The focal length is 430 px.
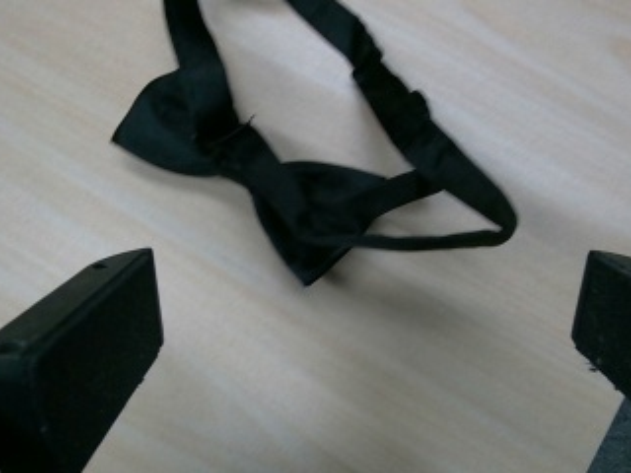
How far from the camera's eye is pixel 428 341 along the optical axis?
154 millimetres

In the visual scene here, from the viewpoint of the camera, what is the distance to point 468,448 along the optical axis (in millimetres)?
148

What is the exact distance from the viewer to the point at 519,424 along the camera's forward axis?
5.76 inches

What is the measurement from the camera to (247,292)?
0.539ft

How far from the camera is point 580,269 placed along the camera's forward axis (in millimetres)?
149

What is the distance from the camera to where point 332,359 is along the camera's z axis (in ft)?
0.517

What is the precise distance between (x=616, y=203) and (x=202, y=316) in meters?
0.158

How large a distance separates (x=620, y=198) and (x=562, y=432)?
0.085 m

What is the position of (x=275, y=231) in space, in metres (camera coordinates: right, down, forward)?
(-0.014, -0.002, 0.151)

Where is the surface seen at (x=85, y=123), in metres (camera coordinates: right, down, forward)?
(-0.095, -0.047, 0.180)

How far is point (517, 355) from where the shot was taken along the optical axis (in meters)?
0.149

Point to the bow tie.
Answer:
(306, 192)

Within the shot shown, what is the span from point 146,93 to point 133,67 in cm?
2.6

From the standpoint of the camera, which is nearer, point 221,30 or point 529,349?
point 529,349

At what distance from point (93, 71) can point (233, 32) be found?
0.062 meters

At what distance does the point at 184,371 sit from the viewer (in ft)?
0.539

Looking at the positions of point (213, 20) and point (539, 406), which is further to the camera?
point (213, 20)

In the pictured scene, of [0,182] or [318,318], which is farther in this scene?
[0,182]
